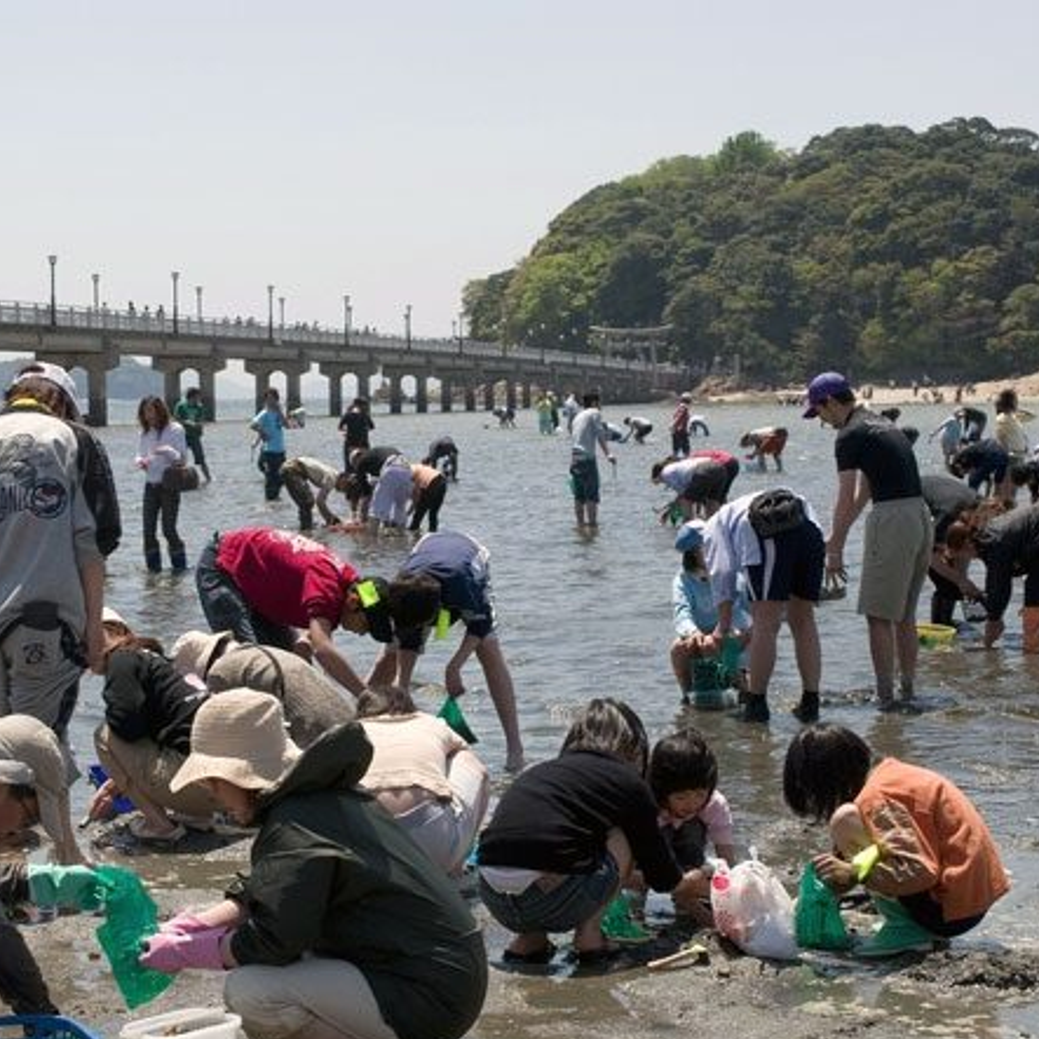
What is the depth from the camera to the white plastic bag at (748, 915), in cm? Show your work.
Edge pixels: (754, 858), (754, 957)
Real size across the line of sight ≈ 30.5 cm
Size in pixels = 957 − 858 = 99 px
Focal length ≈ 2220 px
Distance = focal length × real size / size in pixels = 2220 × 30.5 / 99 = 683.9 cm
